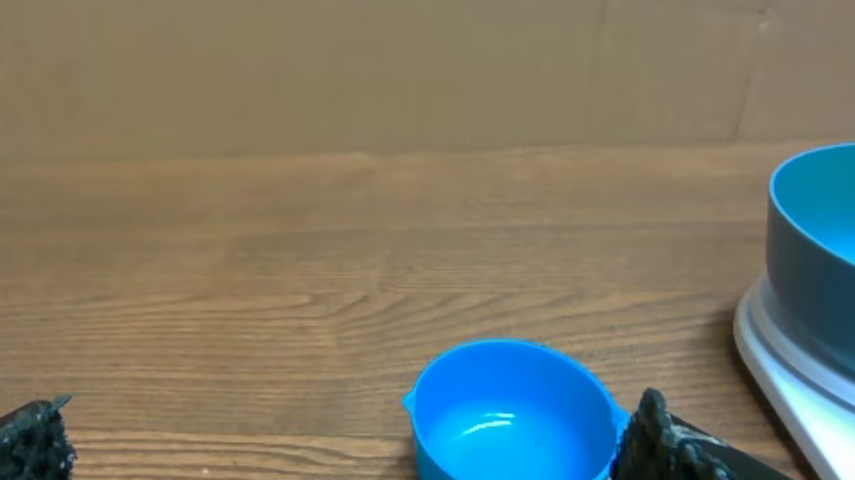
(1) How much do the fingers need to go left or right to get in line with the blue bowl seen at [846, 188] in metres?
Solution: The side offset from the fingertips to the blue bowl seen at [846, 188] works out to 0.27 meters to the right.
(2) Along the approach vector, what's the offset from the TCP to the blue bowl seen at [846, 188] in metres?
Solution: The forward distance from the fingertips along the approach axis to the blue bowl seen at [846, 188] is 0.23 meters.
